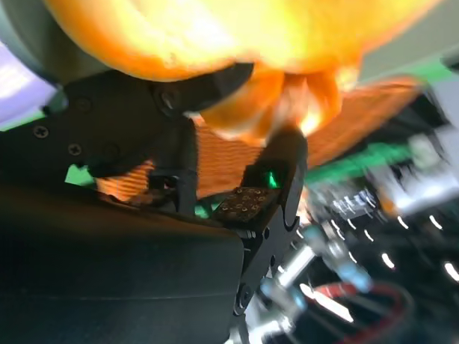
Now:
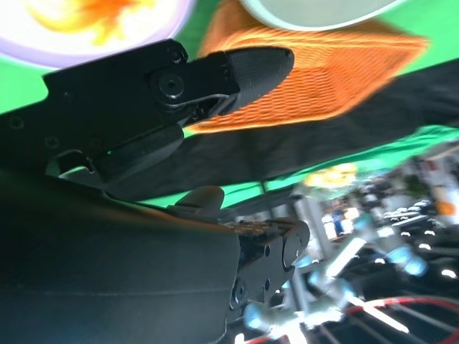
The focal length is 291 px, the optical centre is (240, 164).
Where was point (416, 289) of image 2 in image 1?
hidden
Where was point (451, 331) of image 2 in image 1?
[388, 315]
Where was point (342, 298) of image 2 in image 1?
[293, 306]
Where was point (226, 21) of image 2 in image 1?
hidden
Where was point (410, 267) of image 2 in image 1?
[355, 280]
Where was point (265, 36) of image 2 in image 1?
hidden
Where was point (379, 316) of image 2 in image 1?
[327, 305]
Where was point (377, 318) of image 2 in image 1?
[325, 307]
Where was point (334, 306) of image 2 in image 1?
[285, 315]
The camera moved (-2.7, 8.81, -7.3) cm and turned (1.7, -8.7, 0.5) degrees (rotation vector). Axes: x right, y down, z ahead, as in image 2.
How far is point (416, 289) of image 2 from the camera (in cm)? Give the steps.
In image 1: hidden, so can't triangulate
Estimated depth ≈ 520.2 cm
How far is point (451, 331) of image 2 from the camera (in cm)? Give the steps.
In image 1: (388, 315)
Lens distortion: small
Without the rotation = (388, 315) rotated by (-1.7, 8.7, -0.5) degrees = (454, 340)
Shift in y = 340 − 331 = 9 px, too small to triangulate
Estimated depth ≈ 388.1 cm
